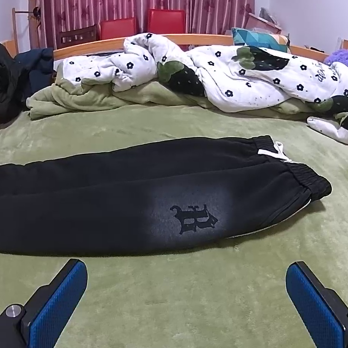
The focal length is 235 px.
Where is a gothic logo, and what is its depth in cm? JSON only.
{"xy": [193, 219], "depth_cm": 36.9}
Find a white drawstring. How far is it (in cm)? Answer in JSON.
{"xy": [278, 155], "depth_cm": 49.5}
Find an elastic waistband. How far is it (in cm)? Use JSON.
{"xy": [311, 184], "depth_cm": 38.8}
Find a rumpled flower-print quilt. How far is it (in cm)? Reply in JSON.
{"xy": [258, 77], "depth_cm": 72.9}
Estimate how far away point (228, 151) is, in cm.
54.1
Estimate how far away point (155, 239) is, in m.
0.345
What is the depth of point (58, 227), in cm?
34.8
